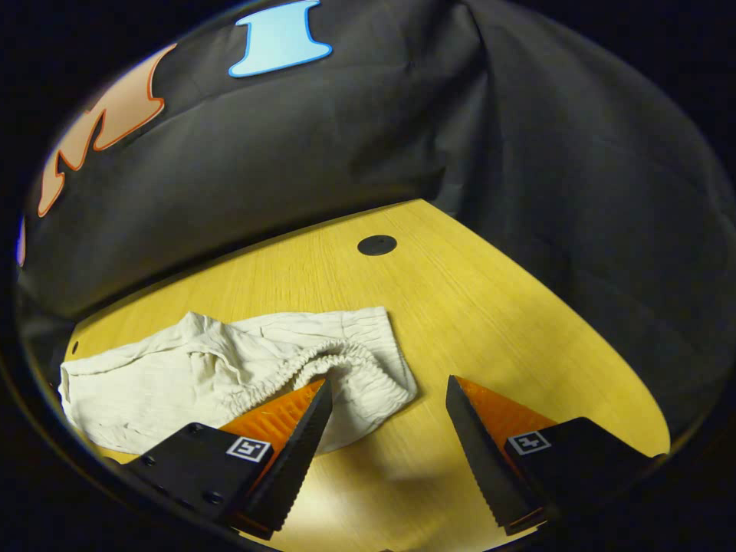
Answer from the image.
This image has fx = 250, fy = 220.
**Question:** distance from camera to the spot at pixel (x=501, y=382) in cm?
**Answer:** 15

**Question:** So how far is the spot at pixel (x=458, y=409) from the spot at pixel (x=547, y=182) in cm?
**Answer:** 51

**Question:** From where this photo was taken, how far away is the spot at pixel (x=409, y=340) in cm?
**Answer:** 20

**Question:** I want to know how far the spot at pixel (x=310, y=290) is from the camera. (Unit: cm)
**Answer:** 27

**Question:** Tell me which of the spot at pixel (x=409, y=198) and the spot at pixel (x=341, y=370) sits nearer to the lens.
**Answer:** spot at pixel (x=341, y=370)

**Question:** What's the camera's distance to the spot at pixel (x=547, y=182) in cm?
**Answer:** 37

